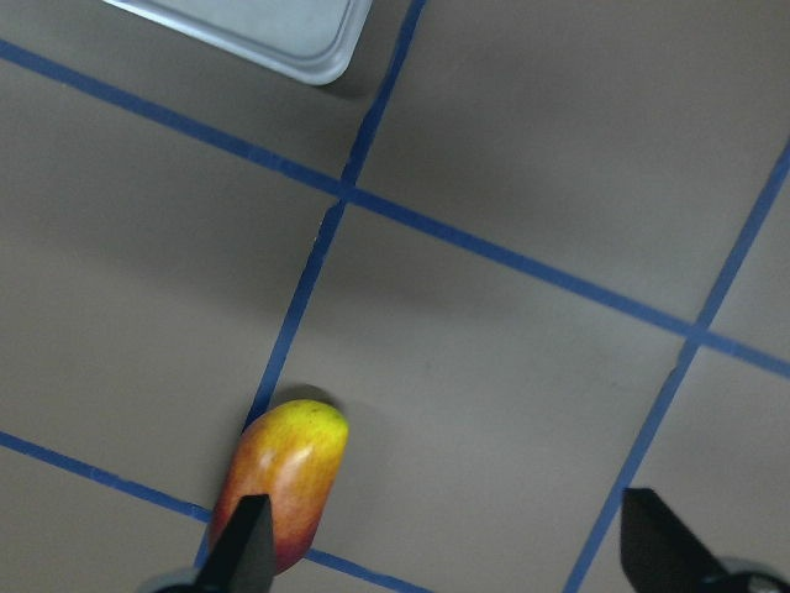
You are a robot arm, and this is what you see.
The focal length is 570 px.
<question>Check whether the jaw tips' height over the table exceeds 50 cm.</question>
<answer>no</answer>
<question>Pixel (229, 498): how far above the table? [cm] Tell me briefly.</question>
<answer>It's 1.7 cm up.</answer>
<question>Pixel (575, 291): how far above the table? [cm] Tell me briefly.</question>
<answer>It's 0.0 cm up.</answer>
